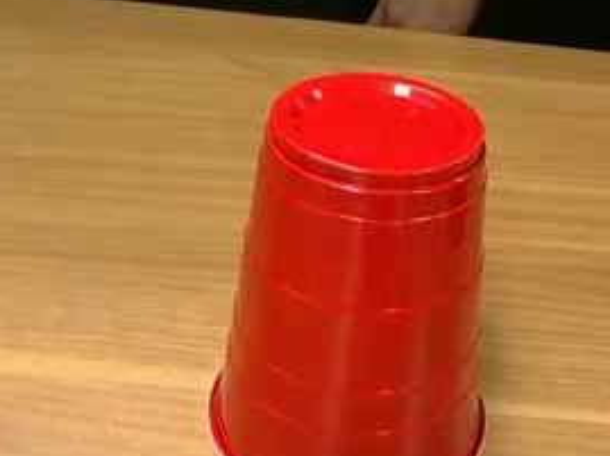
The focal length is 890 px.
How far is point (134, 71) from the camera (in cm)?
51.1
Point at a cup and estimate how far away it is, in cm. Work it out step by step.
Location: (345, 414)
Edges: (236, 297), (477, 297)
Apparent span = 477 − 236 = 241 px
Real span ≈ 7.0 cm
Depth = focal length × real span ÷ apparent span = 890 × 7.0 ÷ 241 = 25.9 cm
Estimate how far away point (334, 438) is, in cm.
25.6
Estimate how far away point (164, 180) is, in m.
0.42
